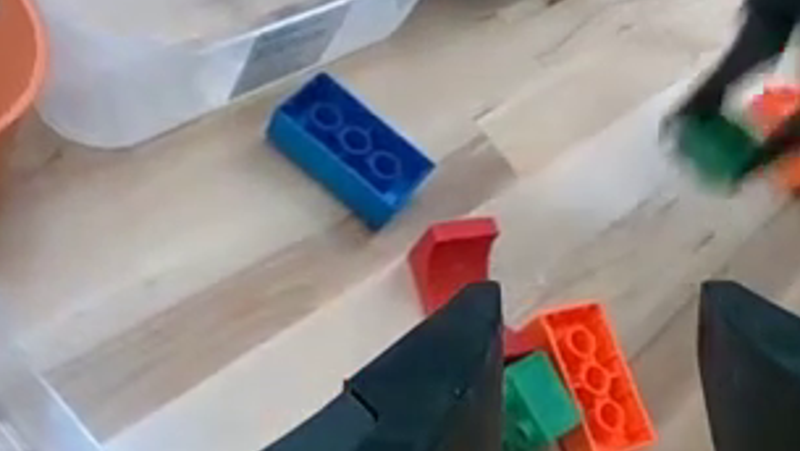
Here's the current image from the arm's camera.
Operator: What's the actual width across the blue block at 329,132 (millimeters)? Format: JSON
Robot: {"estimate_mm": 38}
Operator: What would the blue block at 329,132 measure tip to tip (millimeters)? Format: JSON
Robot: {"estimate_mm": 65}
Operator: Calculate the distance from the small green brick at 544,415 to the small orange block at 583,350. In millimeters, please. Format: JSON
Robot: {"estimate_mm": 48}
